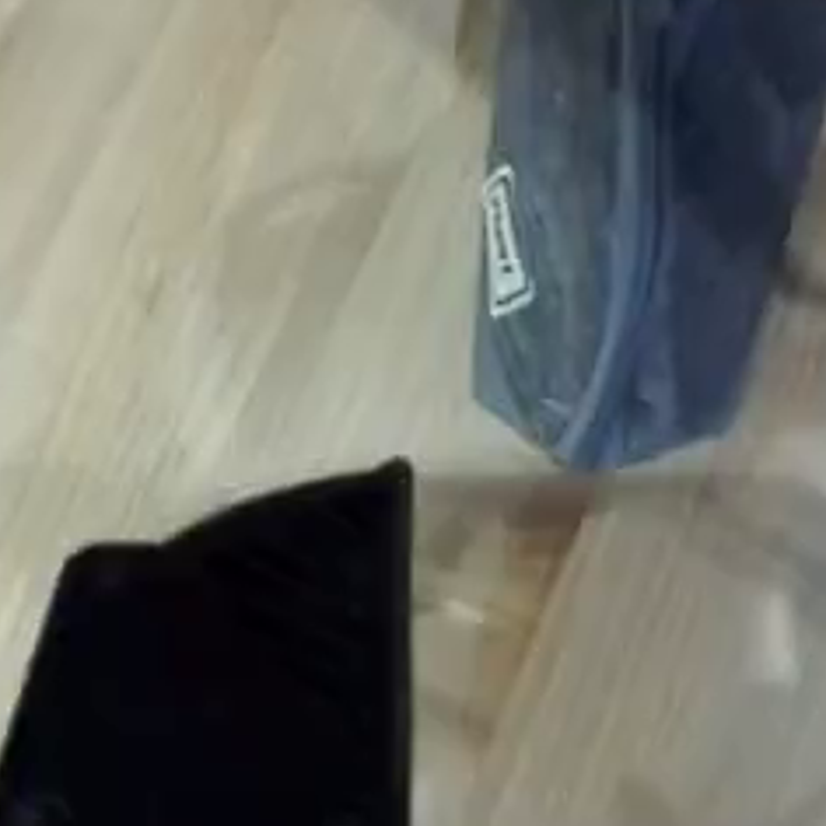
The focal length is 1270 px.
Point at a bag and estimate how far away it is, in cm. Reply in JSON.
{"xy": [663, 54], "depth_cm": 29.2}
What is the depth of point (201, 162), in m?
0.394
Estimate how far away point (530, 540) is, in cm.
36.7
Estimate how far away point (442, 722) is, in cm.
36.1
